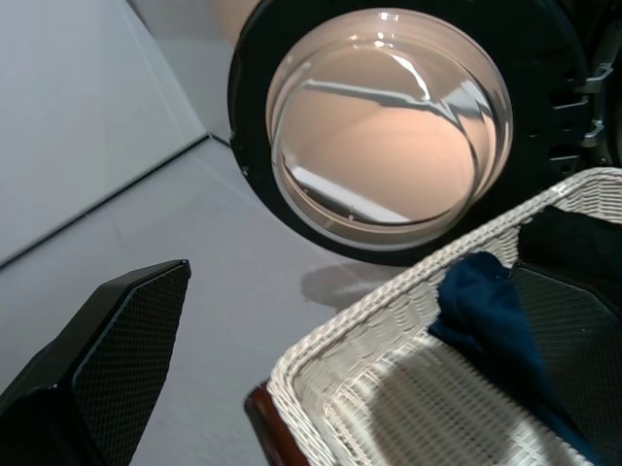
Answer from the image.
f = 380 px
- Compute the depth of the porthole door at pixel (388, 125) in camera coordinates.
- 17 inches
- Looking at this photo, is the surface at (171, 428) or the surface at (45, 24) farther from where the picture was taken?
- The surface at (45, 24)
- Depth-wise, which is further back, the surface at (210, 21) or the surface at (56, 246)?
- The surface at (56, 246)
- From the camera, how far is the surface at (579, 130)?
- 16 inches
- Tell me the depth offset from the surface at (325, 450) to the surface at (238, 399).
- 21 inches
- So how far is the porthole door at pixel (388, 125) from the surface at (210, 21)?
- 33 inches
